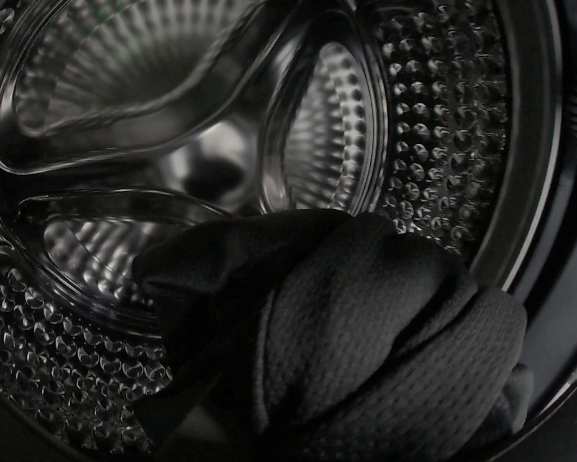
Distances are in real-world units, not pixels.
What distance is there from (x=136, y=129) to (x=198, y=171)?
68 mm

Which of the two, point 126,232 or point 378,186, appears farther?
point 378,186

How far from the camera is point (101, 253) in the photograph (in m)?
0.175

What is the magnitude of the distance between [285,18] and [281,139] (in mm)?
133

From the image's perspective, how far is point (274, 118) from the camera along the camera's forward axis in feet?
0.622

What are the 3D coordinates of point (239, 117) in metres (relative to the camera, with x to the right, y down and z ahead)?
(-0.044, -0.102, 0.177)

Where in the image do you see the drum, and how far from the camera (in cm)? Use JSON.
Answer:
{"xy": [155, 77], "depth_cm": 13.8}

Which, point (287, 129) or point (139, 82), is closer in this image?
point (139, 82)

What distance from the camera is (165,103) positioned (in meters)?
0.148

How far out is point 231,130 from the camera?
0.592 ft

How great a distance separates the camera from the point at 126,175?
0.163m

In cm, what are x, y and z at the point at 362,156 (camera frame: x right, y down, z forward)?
(10.9, -10.8, 30.0)

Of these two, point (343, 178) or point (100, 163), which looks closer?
point (100, 163)

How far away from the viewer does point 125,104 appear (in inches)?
5.42

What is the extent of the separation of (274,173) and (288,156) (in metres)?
0.024

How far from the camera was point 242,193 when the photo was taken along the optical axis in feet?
0.704

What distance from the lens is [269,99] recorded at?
0.181 m
